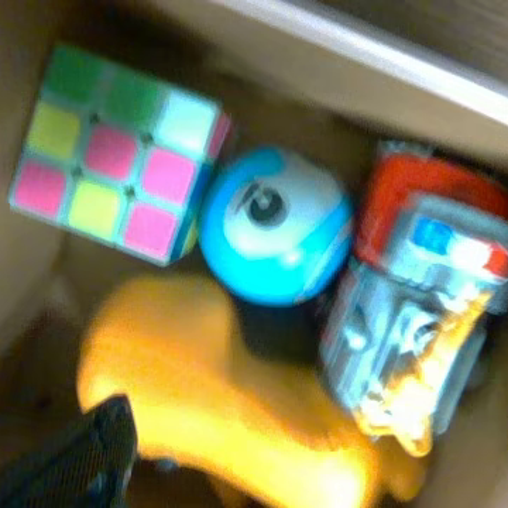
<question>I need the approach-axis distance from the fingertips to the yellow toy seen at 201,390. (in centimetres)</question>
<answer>around 5.3 cm</answer>
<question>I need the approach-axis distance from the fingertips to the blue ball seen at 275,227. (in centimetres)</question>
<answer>around 7.9 cm</answer>
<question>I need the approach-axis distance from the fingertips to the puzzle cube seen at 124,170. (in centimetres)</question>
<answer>around 8.0 cm</answer>
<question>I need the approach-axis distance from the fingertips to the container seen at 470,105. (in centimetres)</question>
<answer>around 5.4 cm</answer>
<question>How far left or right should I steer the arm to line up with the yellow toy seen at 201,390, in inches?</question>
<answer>left: 1.5 in</answer>
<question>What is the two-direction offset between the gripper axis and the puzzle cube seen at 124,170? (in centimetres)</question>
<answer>left: 6.4 cm / up: 3.2 cm</answer>
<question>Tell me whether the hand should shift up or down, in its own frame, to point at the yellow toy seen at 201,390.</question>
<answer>down</answer>
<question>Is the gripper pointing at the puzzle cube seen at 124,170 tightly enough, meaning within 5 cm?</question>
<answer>nope</answer>
